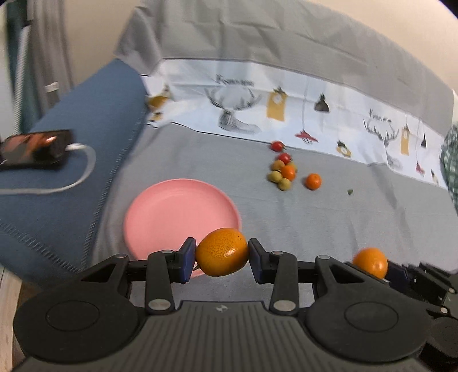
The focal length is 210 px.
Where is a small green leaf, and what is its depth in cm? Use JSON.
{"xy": [350, 192], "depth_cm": 49.2}
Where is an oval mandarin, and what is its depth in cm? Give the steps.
Location: (222, 252)
Edges: (216, 229), (227, 275)
Apparent span = sqrt((227 - 216)^2 + (275 - 229)^2) = 47 px
Physical span ≈ 3.1 cm
Depth = focal length * physical span / apparent span = 210 * 3.1 / 47 = 13.9 cm
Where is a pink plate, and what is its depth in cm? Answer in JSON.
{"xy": [177, 212], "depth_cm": 38.6}
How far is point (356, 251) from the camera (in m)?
0.38
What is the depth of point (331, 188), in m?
0.49
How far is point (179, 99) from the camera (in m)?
0.65
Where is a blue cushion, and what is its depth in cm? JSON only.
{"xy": [74, 160], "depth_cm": 26.2}
